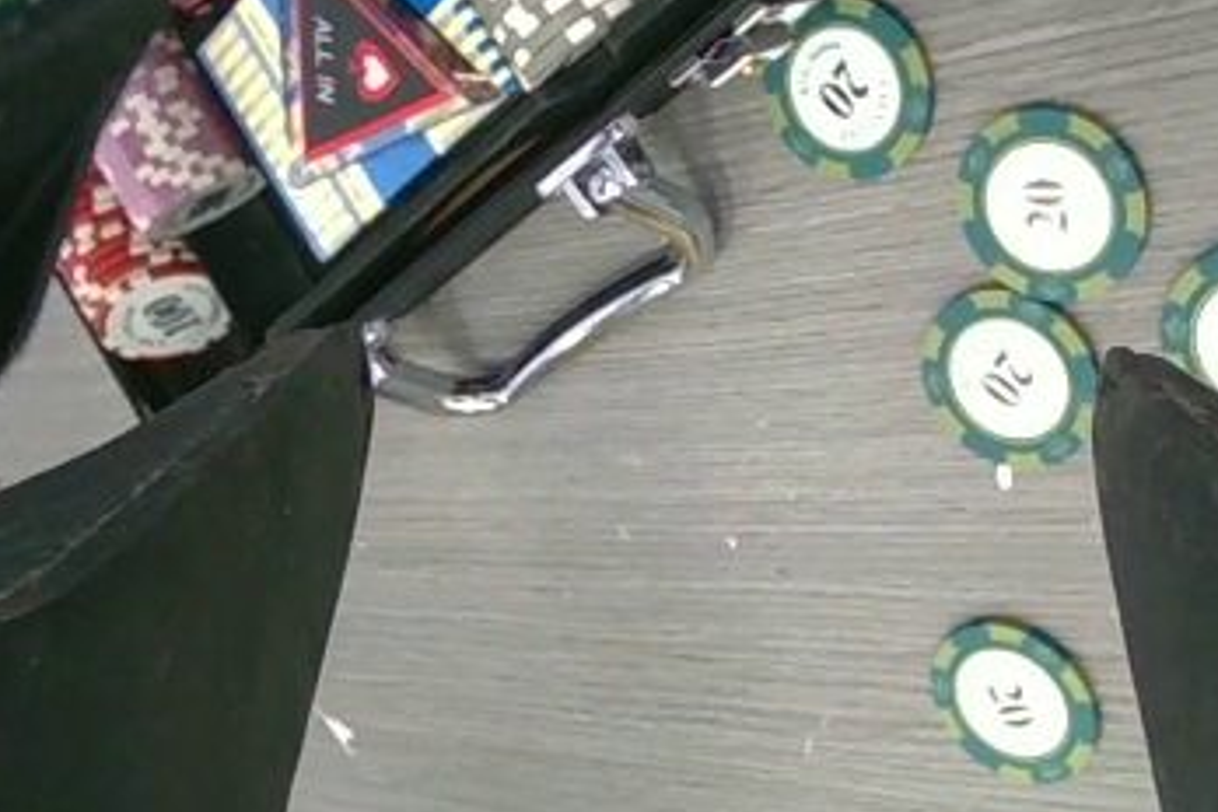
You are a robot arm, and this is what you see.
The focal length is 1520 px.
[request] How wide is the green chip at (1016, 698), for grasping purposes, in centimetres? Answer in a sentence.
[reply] The breadth of the green chip at (1016, 698) is about 4.0 cm.
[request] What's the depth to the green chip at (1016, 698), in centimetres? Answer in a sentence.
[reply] The z-distance from the camera to the green chip at (1016, 698) is 33.7 cm.
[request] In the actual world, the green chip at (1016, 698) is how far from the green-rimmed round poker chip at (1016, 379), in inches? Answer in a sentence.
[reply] The actual distance between the green chip at (1016, 698) and the green-rimmed round poker chip at (1016, 379) is close to 3.0 in.
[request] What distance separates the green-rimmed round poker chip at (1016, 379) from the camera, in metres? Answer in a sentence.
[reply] Relative to the camera, the green-rimmed round poker chip at (1016, 379) sits at a depth of 0.315 m.
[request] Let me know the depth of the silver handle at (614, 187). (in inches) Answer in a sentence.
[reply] In camera coordinates, the silver handle at (614, 187) has a depth of 12.7 in.
